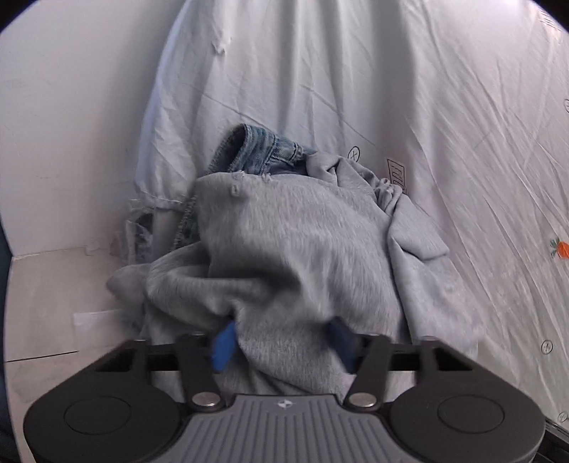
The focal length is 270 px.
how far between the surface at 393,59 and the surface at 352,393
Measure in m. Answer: 0.338
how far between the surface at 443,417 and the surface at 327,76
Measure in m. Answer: 0.297
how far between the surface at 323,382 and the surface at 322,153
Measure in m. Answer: 0.236
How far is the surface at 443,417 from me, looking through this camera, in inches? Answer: 1.8
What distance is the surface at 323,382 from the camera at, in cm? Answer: 13.4
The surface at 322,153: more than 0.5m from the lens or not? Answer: No.
